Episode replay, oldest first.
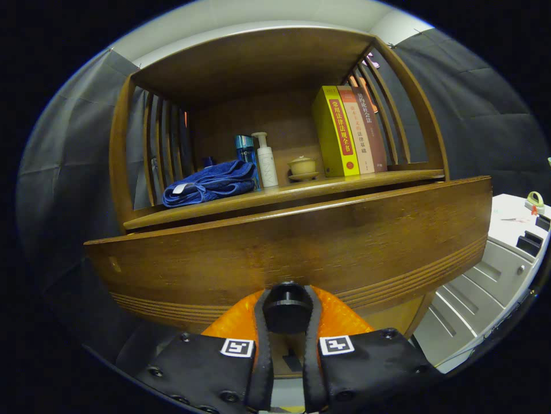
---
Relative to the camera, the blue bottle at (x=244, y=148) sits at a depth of 19.2 inches.
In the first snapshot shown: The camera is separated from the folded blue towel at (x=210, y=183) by 12.4 inches.
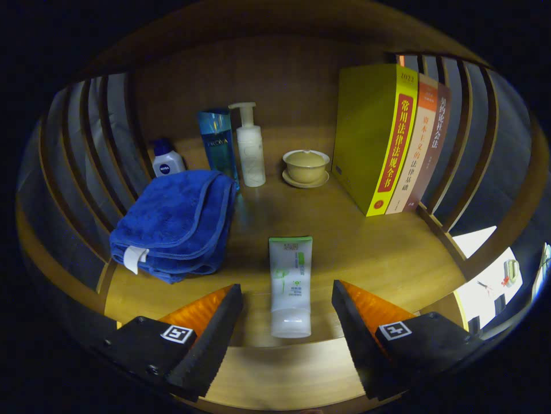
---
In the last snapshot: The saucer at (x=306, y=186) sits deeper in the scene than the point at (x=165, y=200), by 4.7 inches.
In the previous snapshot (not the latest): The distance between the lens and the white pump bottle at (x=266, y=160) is 20.4 inches.
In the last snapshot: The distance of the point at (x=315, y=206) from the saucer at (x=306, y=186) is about 2.1 inches.
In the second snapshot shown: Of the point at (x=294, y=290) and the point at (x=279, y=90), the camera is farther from the point at (x=279, y=90).
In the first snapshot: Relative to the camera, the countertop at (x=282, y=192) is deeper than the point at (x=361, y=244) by 2.9 inches.
